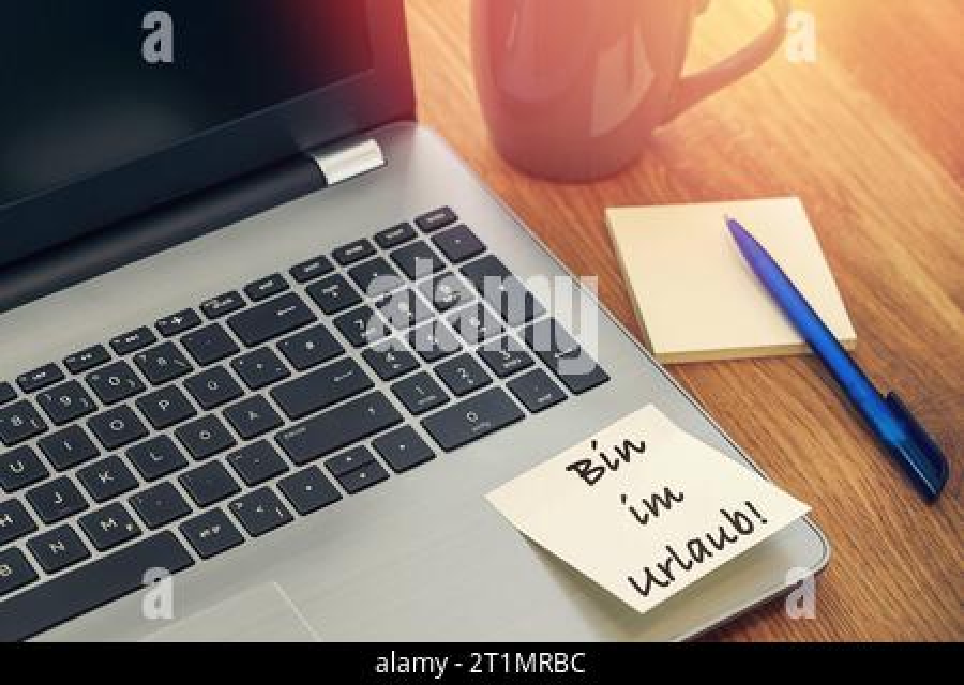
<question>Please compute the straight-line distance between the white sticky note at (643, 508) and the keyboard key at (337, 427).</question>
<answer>95 mm</answer>
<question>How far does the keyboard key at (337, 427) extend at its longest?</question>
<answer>36 mm</answer>
